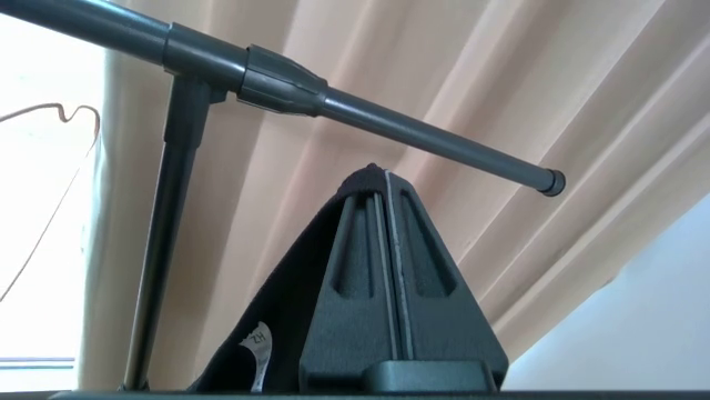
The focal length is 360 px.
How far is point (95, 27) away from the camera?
173 millimetres

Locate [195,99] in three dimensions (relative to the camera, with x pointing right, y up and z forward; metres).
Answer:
(-0.089, 0.058, 0.201)

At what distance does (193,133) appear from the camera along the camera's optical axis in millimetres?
215

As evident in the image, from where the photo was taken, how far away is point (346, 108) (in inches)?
8.86

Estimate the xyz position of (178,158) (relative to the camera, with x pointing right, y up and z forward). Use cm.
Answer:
(-10.9, 2.8, 22.2)

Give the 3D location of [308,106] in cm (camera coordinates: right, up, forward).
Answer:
(-2.6, 5.8, 21.4)

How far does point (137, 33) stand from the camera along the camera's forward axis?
0.583ft

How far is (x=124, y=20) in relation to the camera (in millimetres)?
175

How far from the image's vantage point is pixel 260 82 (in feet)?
0.643

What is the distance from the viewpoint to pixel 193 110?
205 mm

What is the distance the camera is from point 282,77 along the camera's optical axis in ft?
0.658

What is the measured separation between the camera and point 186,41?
0.605 feet

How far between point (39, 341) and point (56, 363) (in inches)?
3.20
